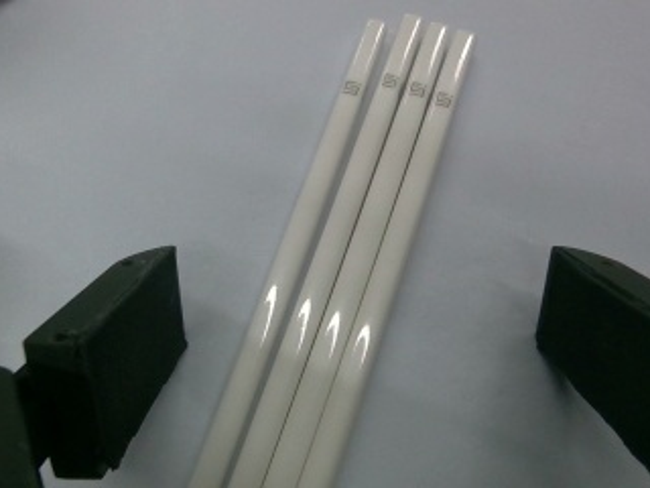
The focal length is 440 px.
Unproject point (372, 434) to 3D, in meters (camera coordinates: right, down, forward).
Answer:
(0.010, 0.040, 0.092)

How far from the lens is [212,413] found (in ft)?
0.308

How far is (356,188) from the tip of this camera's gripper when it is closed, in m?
0.021

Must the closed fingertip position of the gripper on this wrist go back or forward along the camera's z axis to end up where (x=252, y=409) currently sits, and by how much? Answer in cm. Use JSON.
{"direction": "back", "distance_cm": 1.9}

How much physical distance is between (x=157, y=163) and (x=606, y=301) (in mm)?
111

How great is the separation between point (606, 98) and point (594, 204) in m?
0.041

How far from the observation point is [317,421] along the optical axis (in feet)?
0.292

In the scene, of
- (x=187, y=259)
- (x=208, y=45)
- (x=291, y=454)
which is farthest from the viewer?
(x=208, y=45)

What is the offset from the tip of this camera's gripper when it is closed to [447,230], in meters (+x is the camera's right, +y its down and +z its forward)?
(0.023, -0.010, 0.001)

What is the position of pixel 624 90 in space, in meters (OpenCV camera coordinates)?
(0.093, -0.048, 0.136)

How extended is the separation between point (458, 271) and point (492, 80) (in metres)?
0.068

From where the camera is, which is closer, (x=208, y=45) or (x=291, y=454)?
(x=291, y=454)

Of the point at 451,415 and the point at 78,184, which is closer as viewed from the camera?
the point at 451,415

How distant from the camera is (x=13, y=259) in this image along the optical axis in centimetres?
11.0

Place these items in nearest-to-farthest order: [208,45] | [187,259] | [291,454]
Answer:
[291,454] → [187,259] → [208,45]

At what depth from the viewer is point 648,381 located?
0.213 ft

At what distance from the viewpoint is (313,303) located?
0.327 feet

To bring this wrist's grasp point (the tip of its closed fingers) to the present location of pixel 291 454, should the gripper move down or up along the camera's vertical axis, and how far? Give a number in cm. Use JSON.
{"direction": "down", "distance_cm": 3.5}

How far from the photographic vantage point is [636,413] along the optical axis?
67 mm

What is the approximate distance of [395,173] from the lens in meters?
0.115

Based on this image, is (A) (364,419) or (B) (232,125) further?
(B) (232,125)

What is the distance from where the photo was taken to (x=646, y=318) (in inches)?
2.57

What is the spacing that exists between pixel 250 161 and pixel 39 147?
2.42 inches

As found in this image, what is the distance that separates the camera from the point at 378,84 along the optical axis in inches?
5.04

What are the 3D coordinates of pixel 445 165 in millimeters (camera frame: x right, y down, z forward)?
(34, -22, 123)

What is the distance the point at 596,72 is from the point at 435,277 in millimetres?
92
